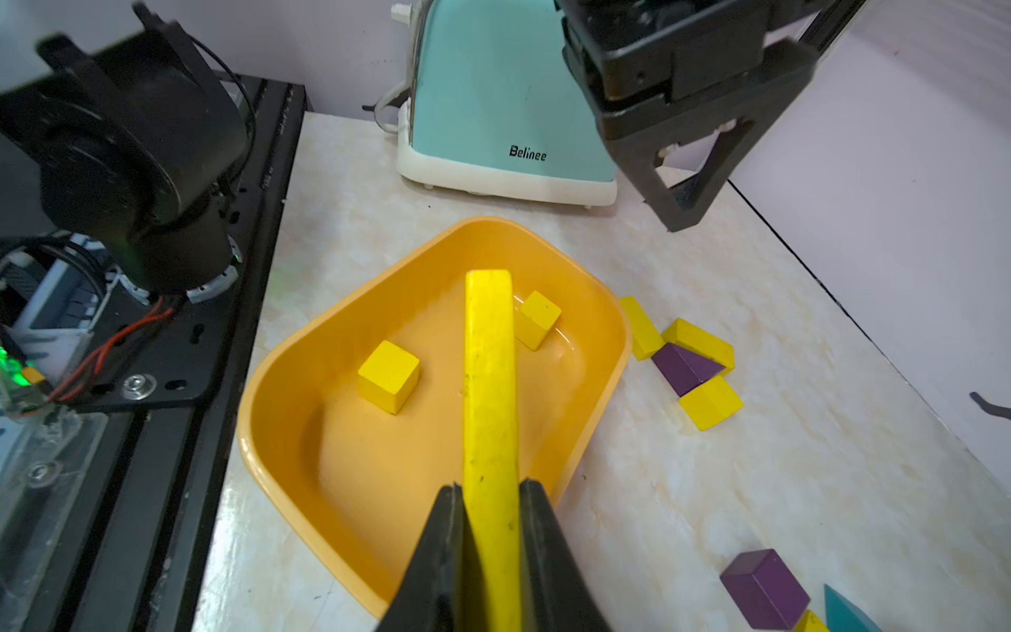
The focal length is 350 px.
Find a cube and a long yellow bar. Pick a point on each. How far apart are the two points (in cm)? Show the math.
Cube: at (391, 369), depth ≈ 23.3 cm
Long yellow bar: at (489, 354), depth ≈ 10.0 cm
Offset across the image ≈ 7.1 cm
Depth offset = 23.3 - 10.0 = 13.3 cm
Distance = √(offset across the image² + depth offset²) = √(7.1² + 13.3²) = 15.1 cm
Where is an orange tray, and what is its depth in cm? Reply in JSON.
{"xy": [353, 468], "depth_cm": 22.2}
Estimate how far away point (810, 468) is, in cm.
31.7
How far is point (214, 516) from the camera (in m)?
0.197
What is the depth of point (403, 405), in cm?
24.9
